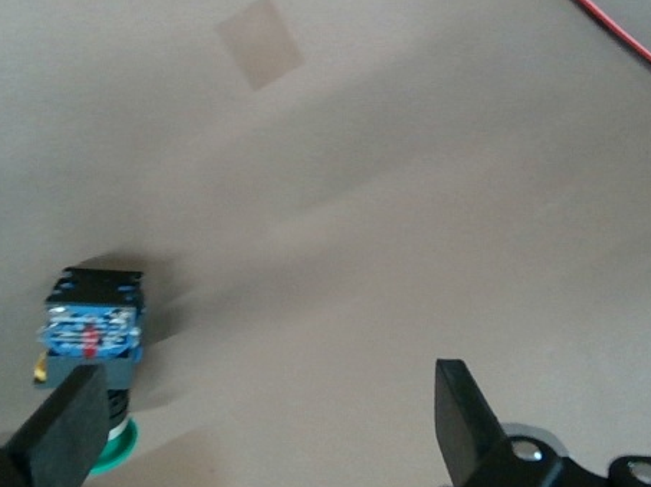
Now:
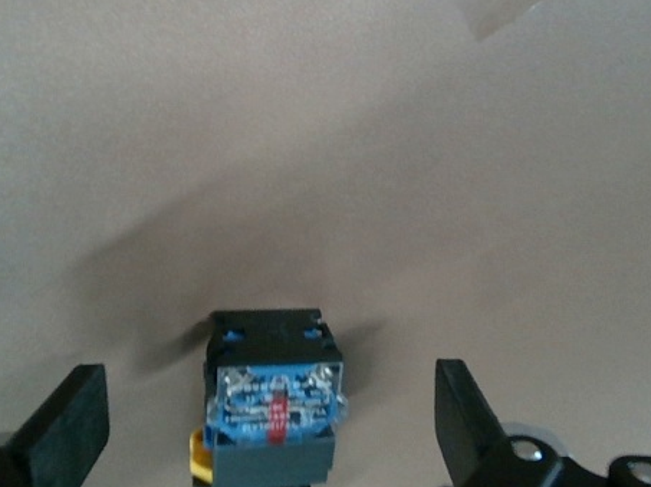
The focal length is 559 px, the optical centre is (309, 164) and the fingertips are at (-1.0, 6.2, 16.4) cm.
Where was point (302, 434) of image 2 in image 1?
[107, 354]
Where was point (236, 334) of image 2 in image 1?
[71, 284]
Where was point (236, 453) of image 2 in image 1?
[61, 362]
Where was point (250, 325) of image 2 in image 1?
[84, 278]
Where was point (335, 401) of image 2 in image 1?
[130, 333]
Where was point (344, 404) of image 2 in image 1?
[135, 336]
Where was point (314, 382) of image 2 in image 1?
[114, 320]
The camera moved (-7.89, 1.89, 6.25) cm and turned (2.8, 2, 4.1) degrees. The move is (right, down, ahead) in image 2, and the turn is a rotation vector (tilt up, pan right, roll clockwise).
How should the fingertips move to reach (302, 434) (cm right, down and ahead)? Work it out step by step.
Same point in image 1: (107, 354)
Lens distortion: small
With the camera's turn undone = (107, 354) rotated by (-2.8, -2, -4.1) degrees = (96, 403)
Parallax in x = 96 − 302 = -206 px
Pixels from centre = 96 − 309 = -213 px
Depth = (focal length × move right − pixels from centre × move ahead) / parallax = (559 × (-7.89) − (-213) × 6.25) / (-206) = (-4410.51 − (-1331.25)) / (-206) = -3079.26 / (-206) = 14.9 cm
Right of the camera = (x − centre x) × depth / focal length = (302 − 309) × 14.9 / 559 = -0.2 cm
Down from the camera = (y − centre y) × depth / focal length = (434 − 164) × 14.9 / 559 = 7.2 cm
From the fingertips = (right, down, depth) − fingertips = (-0.2, 7.2, 14.9) − (-1.0, 6.2, 16.4) = (0.8, 1.0, -1.5) cm
Between the fingers? yes
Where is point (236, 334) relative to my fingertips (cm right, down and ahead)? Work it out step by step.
Same point in image 1: (71, 284)
Lens distortion: small
With the camera's turn undone = (71, 284) rotated by (-2.8, -2, -4.1) degrees = (55, 333)
Parallax in x = 55 − 236 = -181 px
Pixels from centre = 55 − 309 = -254 px
Depth = (focal length × move right − pixels from centre × move ahead) / parallax = (559 × (-7.89) − (-254) × 6.25) / (-181) = (-4410.51 − (-1587.5)) / (-181) = -2823.01 / (-181) = 15.6 cm
Right of the camera = (x − centre x) × depth / focal length = (236 − 309) × 15.6 / 559 = -2.0 cm
Down from the camera = (y − centre y) × depth / focal length = (334 − 164) × 15.6 / 559 = 4.7 cm
From the fingertips = (right, down, depth) − fingertips = (-2.0, 4.7, 15.6) − (-1.0, 6.2, 16.4) = (-1.0, -1.5, -0.8) cm
Between the fingers? maybe
